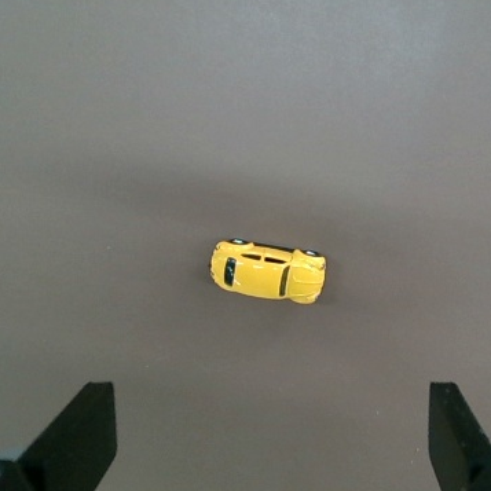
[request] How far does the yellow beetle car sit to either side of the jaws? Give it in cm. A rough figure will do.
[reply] From here, 4 centimeters left.
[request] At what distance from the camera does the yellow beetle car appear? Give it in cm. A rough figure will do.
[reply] Approximately 47 centimeters.
